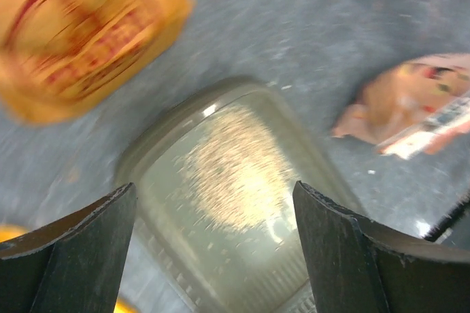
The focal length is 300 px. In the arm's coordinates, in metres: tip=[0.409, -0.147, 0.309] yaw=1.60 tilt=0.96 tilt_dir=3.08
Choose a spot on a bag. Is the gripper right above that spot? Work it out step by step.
Bag: pixel (54, 42)
Where the gripper would land: (189, 178)
Gap right in the image ≈ -0.132 m
Gap up in the image ≈ 0.127 m
Image right, in the arm's axes = (cos(yaw), sin(yaw)) = (cos(1.60), sin(1.60)) = (-0.029, 1.000)
Image up, in the arm's axes = (-sin(yaw), cos(yaw)) = (-1.000, -0.029)
Move = gap right × image right + gap up × image up = -0.132 × (-0.029, 1.000) + 0.127 × (-1.000, -0.029) = (-0.123, -0.136) m
Target = tip + move = (0.409, -0.147) + (-0.123, -0.136) = (0.286, -0.283) m
Length of the move = √((-0.123)² + (-0.136)²) = 0.183 m
Lined up (within 0.02 m)? 0.183 ≥ 0.02, so no
